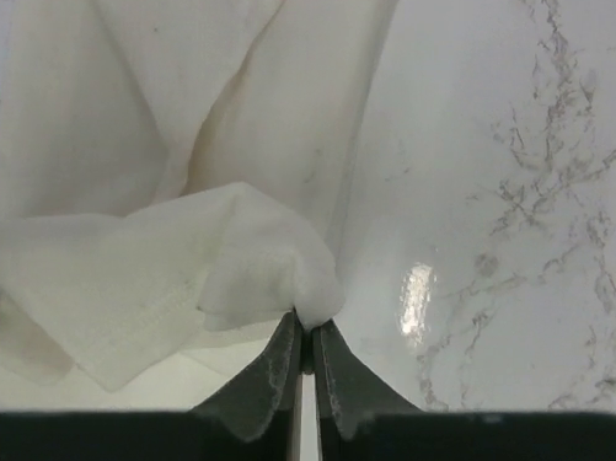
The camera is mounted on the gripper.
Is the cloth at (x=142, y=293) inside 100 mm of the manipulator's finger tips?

yes

